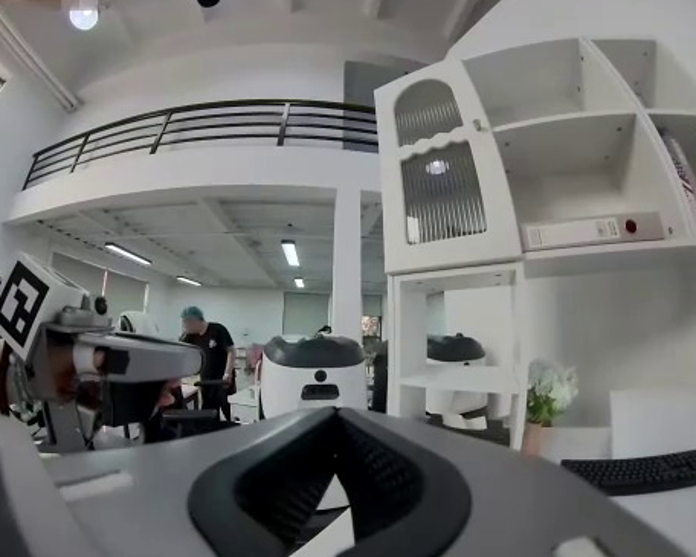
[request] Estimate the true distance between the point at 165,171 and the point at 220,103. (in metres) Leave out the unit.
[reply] 1.19
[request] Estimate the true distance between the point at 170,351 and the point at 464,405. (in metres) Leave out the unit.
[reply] 1.32
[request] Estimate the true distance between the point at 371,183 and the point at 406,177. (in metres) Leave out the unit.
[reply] 1.64
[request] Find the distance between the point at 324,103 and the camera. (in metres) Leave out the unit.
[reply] 2.41
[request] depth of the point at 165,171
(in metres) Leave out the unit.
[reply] 1.83
